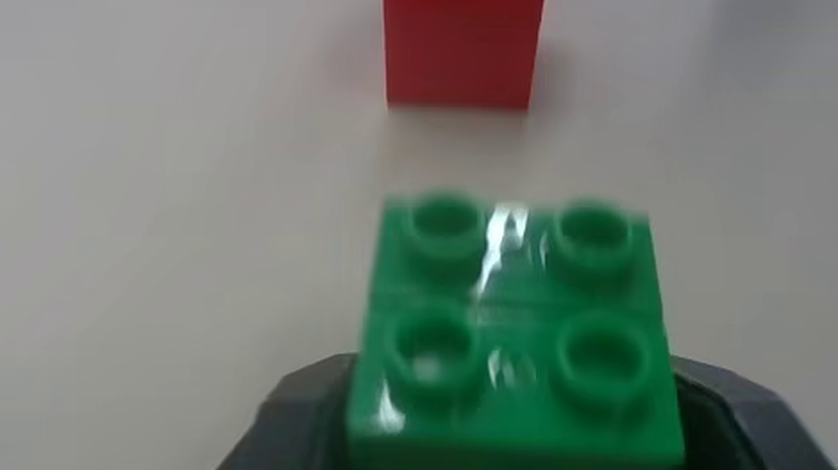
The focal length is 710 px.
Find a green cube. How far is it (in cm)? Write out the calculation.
Pixel: (517, 433)
Opposite edges: (354, 377), (674, 394)
Size in pixels = sqrt((674 - 354)**2 + (394 - 377)**2) = 320 px
Actual size ~ 3.3 cm
Depth = focal length * actual size / size in pixels = 710 * 3.3 / 320 = 7.3 cm
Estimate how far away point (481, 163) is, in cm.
14.6
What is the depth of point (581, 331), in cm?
7.3
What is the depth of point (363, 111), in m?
0.16
